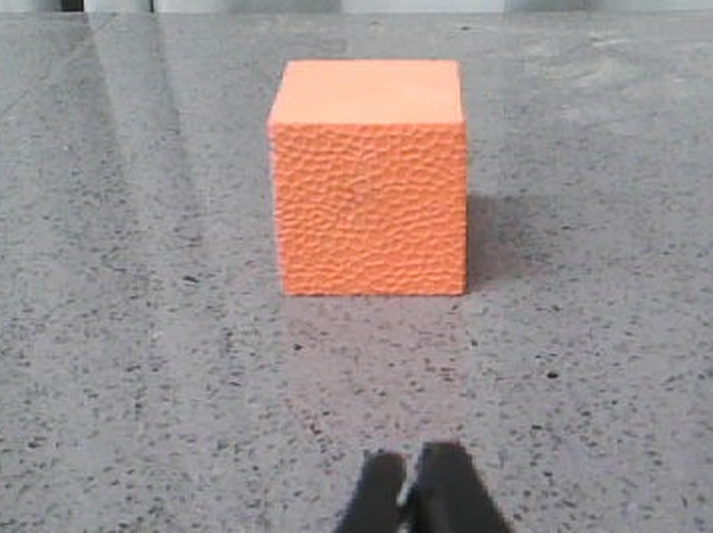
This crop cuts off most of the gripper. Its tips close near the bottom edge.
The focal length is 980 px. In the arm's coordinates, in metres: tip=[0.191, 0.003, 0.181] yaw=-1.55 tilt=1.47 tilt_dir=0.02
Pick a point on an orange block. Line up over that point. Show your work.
Orange block: pixel (369, 176)
Where the gripper would land: below the image
Gap right in the image: about -0.017 m
Gap up in the image: about 0.185 m
Image right, in the arm's axes = (cos(yaw), sin(yaw)) = (cos(-1.55), sin(-1.55)) = (0.021, -1.000)
Image up, in the arm's axes = (-sin(yaw), cos(yaw)) = (1.000, 0.021)
Move = gap right * image right + gap up * image up = -0.017 * (0.021, -1.000) + 0.185 * (1.000, 0.021) = (0.185, 0.021) m
New position = tip + move = (0.191, 0.003) + (0.185, 0.021) = (0.376, 0.024) m
Distance to move = sqrt(0.185^2 + 0.021^2) = 0.186 m
Lined up before the move (within 0.02 m)? 0.186 >= 0.02, so no
